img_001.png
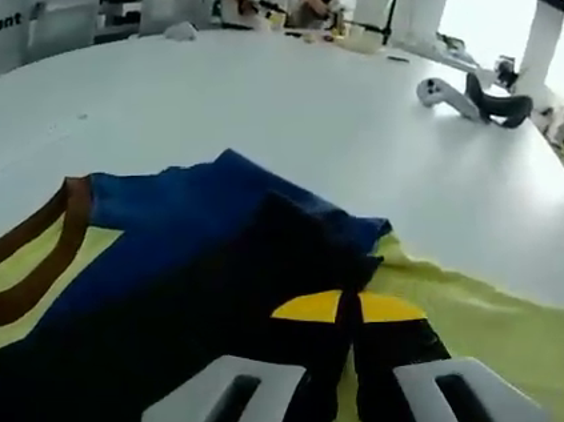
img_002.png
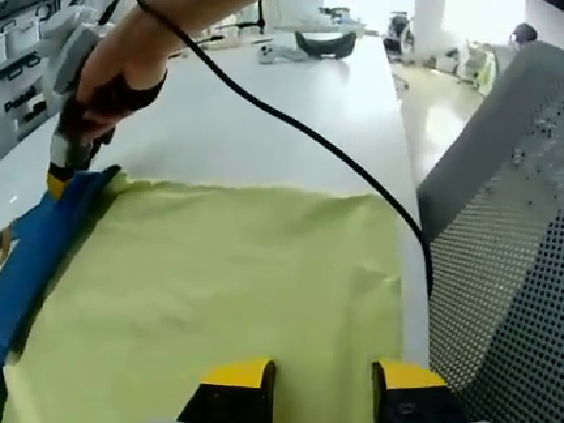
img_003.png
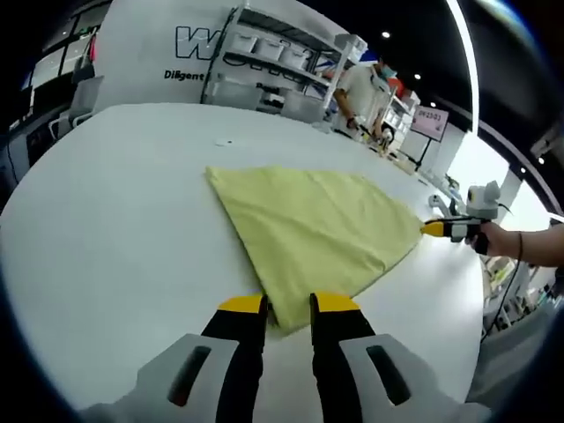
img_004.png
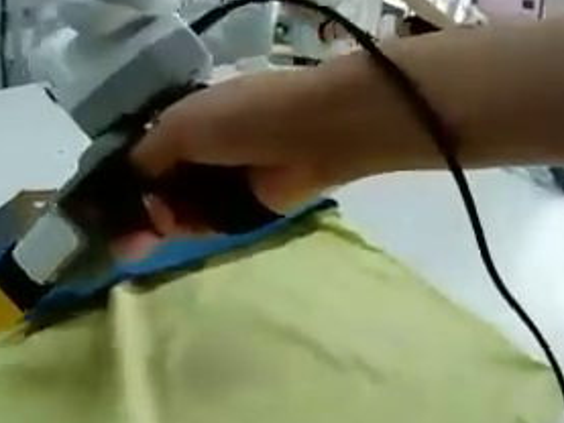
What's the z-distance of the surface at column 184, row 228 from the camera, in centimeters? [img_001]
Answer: Roughly 15.4 cm
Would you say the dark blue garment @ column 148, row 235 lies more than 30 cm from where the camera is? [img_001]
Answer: No
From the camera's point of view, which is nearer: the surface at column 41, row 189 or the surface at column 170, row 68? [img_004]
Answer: The surface at column 170, row 68
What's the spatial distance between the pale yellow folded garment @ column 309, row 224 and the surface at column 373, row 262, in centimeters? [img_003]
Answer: Roughly 7.9 cm
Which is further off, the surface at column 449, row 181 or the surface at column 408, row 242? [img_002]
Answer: The surface at column 449, row 181
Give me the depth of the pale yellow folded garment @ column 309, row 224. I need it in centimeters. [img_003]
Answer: Roughly 19.5 cm
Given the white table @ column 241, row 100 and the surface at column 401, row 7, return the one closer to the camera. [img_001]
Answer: The white table @ column 241, row 100
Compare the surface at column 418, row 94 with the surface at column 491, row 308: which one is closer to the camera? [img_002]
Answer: The surface at column 491, row 308
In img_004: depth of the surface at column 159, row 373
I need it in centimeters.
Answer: Roughly 20.9 cm
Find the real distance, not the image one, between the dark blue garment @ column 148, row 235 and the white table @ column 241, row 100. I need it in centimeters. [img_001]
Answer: Roughly 23.5 cm
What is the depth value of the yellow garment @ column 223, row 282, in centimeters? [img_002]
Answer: Roughly 15.2 cm
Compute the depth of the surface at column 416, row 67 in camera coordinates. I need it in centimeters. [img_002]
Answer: Roughly 408.0 cm
